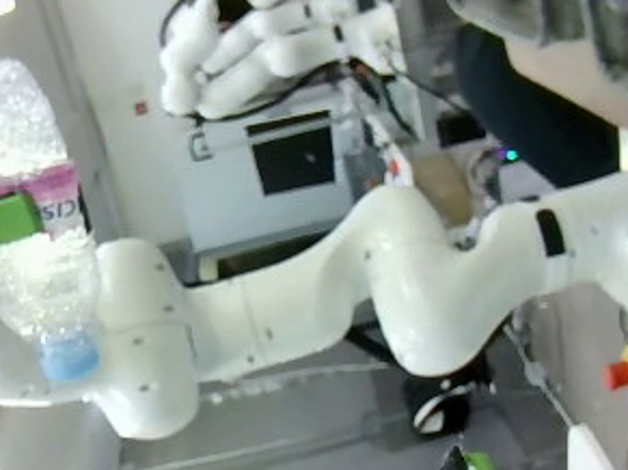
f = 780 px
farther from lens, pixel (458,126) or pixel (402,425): Pixel (402,425)
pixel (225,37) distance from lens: 2.22 m
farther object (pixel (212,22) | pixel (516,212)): Pixel (212,22)
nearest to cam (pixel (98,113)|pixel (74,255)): Pixel (74,255)
